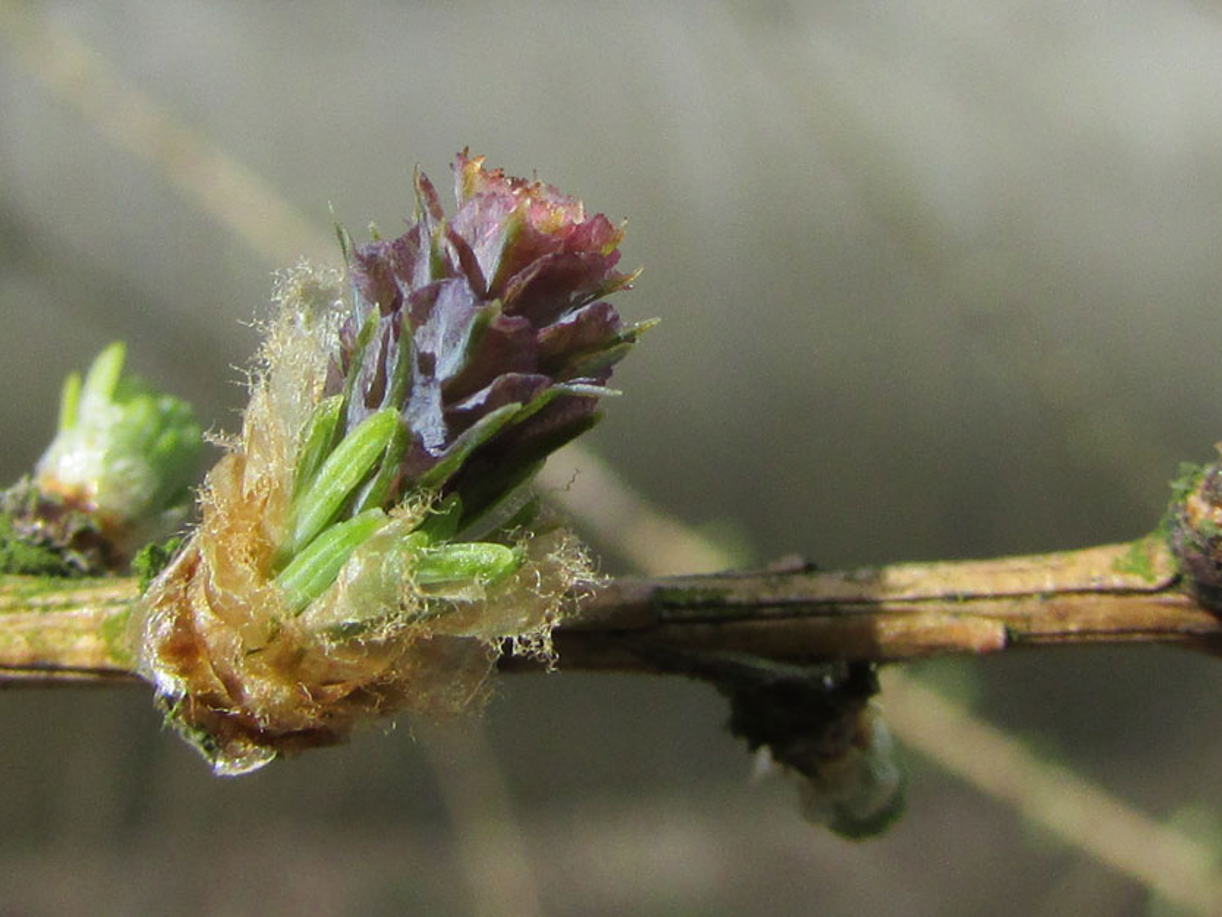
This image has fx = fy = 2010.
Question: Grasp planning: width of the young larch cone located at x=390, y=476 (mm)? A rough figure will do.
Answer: Around 10 millimeters

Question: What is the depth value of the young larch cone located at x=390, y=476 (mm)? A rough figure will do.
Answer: Around 56 millimeters

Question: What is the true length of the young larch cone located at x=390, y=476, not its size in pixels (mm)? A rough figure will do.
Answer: Around 19 millimeters

